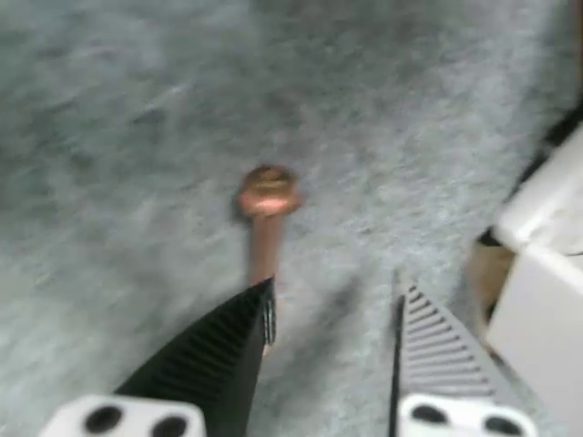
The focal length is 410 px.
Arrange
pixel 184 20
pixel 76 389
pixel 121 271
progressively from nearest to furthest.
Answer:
pixel 184 20
pixel 121 271
pixel 76 389

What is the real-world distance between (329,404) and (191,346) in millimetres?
111

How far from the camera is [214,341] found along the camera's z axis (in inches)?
3.88

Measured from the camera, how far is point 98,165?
0.425 feet

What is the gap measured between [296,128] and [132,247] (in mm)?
70

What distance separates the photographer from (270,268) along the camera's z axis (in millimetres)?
151

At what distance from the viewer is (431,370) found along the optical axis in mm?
89

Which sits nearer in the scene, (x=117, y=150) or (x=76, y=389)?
(x=117, y=150)

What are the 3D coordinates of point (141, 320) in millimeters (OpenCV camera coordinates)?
(-57, 38, 156)

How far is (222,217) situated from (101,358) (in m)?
0.077

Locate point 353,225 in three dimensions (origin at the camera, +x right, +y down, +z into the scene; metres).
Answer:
(0.023, 0.002, 0.149)

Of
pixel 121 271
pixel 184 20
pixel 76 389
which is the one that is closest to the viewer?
pixel 184 20

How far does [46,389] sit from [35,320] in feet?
0.114

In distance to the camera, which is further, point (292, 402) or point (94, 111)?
point (292, 402)

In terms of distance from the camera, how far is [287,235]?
14.9 centimetres

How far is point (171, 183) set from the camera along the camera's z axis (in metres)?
0.134

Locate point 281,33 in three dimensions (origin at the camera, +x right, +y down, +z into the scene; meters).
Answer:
(-0.003, -0.053, 0.118)

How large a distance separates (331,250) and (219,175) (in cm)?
5.0

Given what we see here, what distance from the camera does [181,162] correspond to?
5.17 inches

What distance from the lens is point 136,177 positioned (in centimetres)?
13.2

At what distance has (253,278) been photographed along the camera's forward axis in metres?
0.154

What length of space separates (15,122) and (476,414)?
0.459 ft

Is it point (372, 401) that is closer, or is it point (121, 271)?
point (121, 271)
